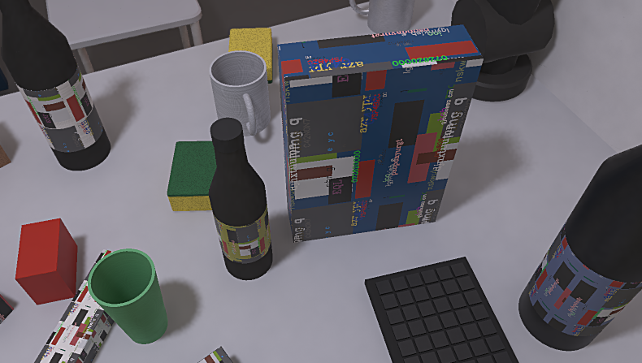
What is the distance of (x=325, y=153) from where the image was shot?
0.58 m

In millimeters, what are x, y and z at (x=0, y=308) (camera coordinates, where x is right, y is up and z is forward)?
(-364, -145, 614)

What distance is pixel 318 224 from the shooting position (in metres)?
0.68

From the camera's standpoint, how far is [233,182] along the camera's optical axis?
538 millimetres

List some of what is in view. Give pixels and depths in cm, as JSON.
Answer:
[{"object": "mug", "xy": [241, 96], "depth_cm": 75.6}, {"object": "box", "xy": [372, 127], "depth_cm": 55.9}, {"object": "bottle", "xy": [239, 205], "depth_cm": 55.2}]

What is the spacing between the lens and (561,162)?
0.79 metres

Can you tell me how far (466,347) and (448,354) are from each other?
0.02 metres

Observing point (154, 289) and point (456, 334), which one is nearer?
point (154, 289)

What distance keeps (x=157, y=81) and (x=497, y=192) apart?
0.56 metres

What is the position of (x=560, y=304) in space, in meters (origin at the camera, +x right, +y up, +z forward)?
(0.243, -0.125, 0.558)

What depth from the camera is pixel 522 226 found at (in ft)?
2.36

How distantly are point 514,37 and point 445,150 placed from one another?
29.1cm

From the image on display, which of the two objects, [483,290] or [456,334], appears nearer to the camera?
[456,334]

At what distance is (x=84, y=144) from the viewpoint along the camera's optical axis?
0.74 meters

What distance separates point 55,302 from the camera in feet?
2.11

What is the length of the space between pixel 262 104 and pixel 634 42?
506mm

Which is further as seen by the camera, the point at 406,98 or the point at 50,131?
the point at 50,131

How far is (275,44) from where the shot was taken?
0.96 m
